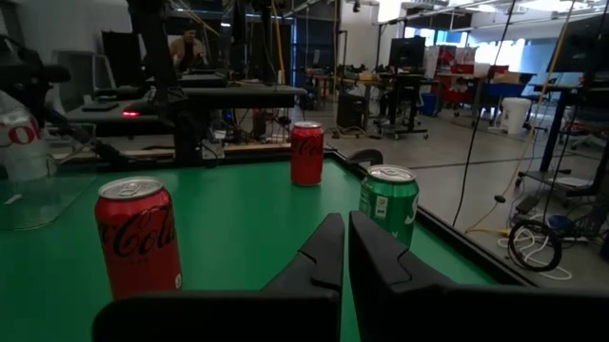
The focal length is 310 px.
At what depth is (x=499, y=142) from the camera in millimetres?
4634

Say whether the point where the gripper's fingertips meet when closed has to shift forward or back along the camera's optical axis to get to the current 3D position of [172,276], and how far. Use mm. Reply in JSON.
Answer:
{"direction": "forward", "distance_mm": 186}

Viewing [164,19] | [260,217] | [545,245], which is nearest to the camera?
[260,217]

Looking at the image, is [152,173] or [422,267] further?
[152,173]

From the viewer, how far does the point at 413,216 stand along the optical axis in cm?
35.4

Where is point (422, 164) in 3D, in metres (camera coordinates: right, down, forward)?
(1.360, -0.106, 3.666)

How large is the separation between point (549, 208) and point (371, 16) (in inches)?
169.40

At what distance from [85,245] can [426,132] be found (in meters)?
5.09

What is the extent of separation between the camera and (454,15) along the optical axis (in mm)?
5357

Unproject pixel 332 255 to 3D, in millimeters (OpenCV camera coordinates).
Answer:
(6, 19, 74)

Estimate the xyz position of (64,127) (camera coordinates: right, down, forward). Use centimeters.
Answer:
(-48.7, -9.2, 61.7)

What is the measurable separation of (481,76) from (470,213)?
129.05 inches

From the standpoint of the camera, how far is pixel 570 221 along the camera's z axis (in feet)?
7.29

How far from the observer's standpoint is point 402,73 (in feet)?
14.85

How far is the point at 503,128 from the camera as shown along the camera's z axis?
15.589ft

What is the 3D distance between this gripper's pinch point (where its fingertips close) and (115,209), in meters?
0.22

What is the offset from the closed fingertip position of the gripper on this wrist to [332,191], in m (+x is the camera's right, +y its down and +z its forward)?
(0.038, 0.016, 0.499)

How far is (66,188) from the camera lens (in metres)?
0.56

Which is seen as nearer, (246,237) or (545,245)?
(246,237)

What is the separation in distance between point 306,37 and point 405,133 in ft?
7.68

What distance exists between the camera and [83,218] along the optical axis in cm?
46.9

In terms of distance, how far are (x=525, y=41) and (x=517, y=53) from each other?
207 millimetres

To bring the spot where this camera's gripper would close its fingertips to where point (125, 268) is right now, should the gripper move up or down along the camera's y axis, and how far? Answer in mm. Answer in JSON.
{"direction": "down", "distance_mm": 63}

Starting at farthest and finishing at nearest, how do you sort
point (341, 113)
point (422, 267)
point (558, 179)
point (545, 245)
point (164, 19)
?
point (341, 113), point (558, 179), point (545, 245), point (164, 19), point (422, 267)

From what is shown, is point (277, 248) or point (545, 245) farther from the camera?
point (545, 245)

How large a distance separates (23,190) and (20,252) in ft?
0.65

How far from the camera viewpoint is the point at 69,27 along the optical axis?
4.58 meters
